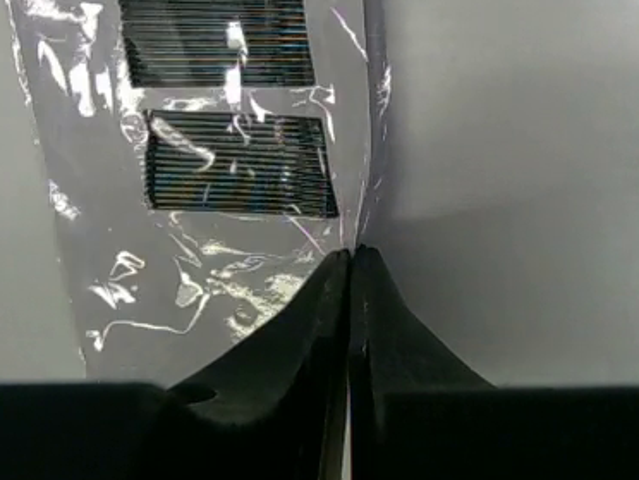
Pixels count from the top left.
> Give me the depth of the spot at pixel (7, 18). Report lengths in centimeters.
16.0 cm
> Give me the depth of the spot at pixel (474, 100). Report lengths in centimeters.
13.9 cm
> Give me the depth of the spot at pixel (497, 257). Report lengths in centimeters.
14.9 cm
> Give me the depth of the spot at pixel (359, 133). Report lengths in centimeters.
14.7 cm
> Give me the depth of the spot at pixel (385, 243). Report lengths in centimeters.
15.4 cm
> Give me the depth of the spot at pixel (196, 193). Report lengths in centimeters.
16.1 cm
